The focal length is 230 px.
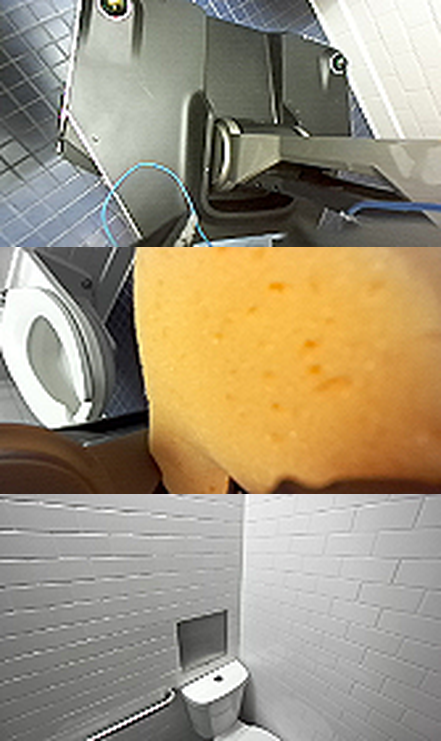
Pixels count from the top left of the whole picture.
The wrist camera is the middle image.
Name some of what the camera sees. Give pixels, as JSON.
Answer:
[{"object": "orange sponge", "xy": [295, 366]}, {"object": "white toilet", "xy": [19, 332]}]

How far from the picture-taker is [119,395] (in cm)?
117.9
